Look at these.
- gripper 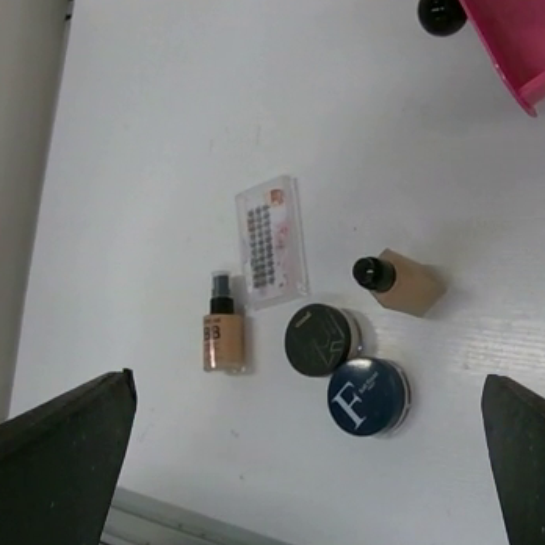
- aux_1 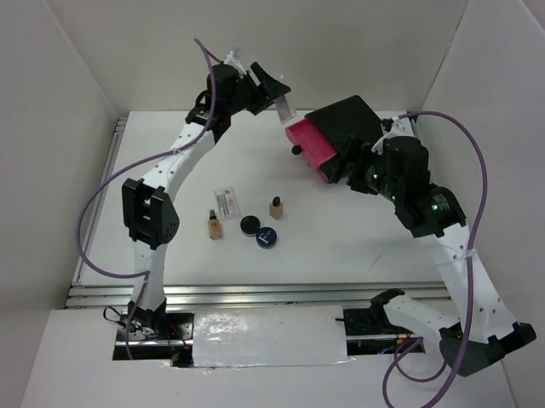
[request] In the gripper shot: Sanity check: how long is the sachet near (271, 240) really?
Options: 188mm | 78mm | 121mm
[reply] 121mm
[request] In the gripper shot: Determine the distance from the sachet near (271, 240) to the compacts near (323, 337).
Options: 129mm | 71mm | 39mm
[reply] 129mm
